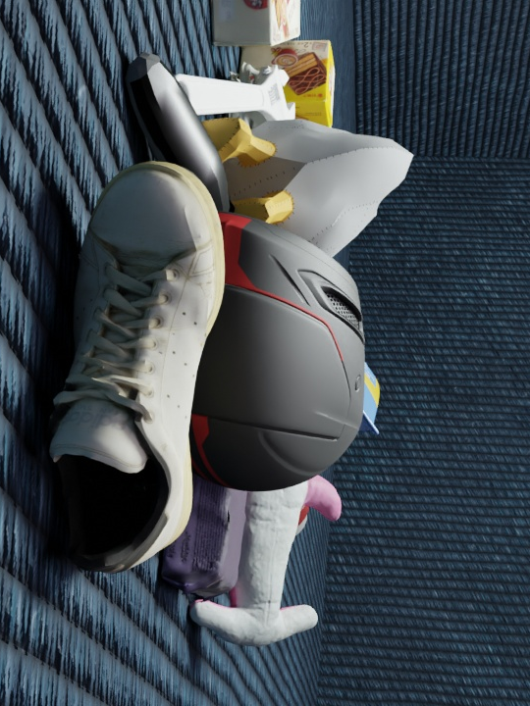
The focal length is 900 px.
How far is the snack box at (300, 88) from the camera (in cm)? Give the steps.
Edge pixels: (240, 65), (334, 65)
Actual size across the view ≈ 10.8 cm
Size in pixels = 334 - 240 = 94 px
Distance = focal length * actual size / size in pixels = 900 * 10.8 / 94 = 103.4 cm
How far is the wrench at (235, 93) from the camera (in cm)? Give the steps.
Edge pixels: (175, 75), (287, 82)
Actual size across the view ≈ 10.4 cm
Size in pixels = sqrt((287 - 175)^2 + (82 - 75)^2) = 112 px
Distance = focal length * actual size / size in pixels = 900 * 10.4 / 112 = 83.6 cm
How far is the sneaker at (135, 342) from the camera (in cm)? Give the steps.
Edge pixels: (166, 162), (104, 573)
Actual size across the view ≈ 23.3 cm
Size in pixels = sqrt((166 - 104)^2 + (573 - 162)^2) = 416 px
Distance = focal length * actual size / size in pixels = 900 * 23.3 / 416 = 50.4 cm
